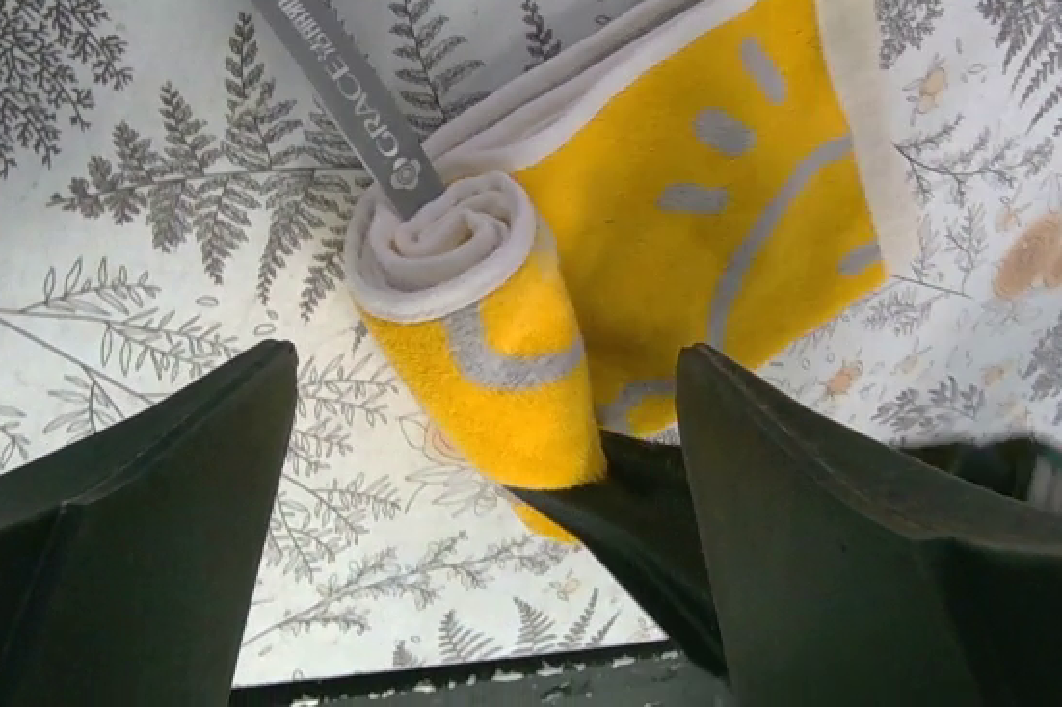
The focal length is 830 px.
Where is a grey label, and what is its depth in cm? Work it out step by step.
Pixel: (334, 81)
Edges: (319, 100), (371, 64)
Size in the image = √((371 − 319)² + (100 − 64)²) = 63 px
Real size ≈ 1.4 cm
Distance = focal length × real size / size in the image = 830 × 1.4 / 63 = 18.4 cm
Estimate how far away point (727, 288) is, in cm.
25.3
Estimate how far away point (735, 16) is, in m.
0.21
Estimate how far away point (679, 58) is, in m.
0.20
